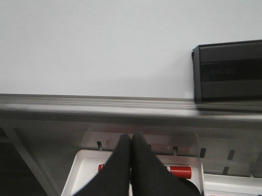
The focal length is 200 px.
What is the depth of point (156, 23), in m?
0.21
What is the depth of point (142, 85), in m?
0.22
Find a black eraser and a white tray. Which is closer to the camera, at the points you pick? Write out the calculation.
Black eraser: at (227, 75), depth: about 16.8 cm
White tray: at (88, 164), depth: about 33.0 cm
Depths: 16.8 < 33.0
Answer: black eraser
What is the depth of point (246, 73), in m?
0.16
